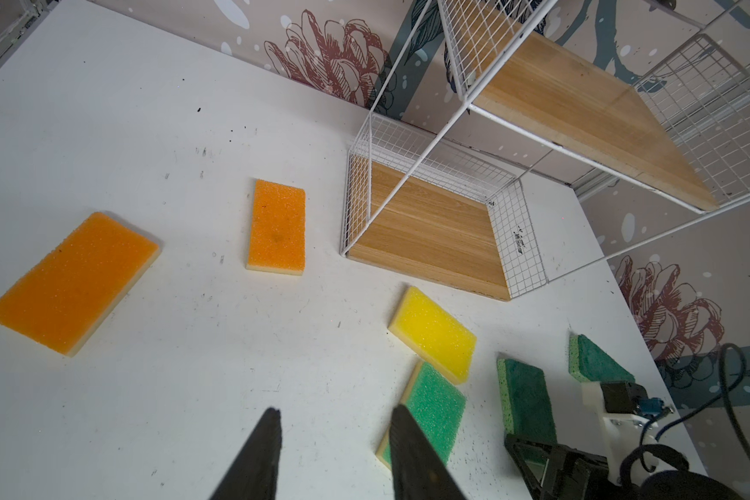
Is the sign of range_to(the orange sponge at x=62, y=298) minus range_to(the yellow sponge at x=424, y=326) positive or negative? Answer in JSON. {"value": "negative"}
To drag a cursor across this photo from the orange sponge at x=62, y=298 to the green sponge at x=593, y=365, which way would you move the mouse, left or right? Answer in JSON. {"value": "right"}
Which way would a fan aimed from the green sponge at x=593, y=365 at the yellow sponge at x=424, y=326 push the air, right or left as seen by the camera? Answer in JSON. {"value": "left"}
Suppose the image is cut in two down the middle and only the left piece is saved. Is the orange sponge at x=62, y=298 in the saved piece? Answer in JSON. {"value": "yes"}
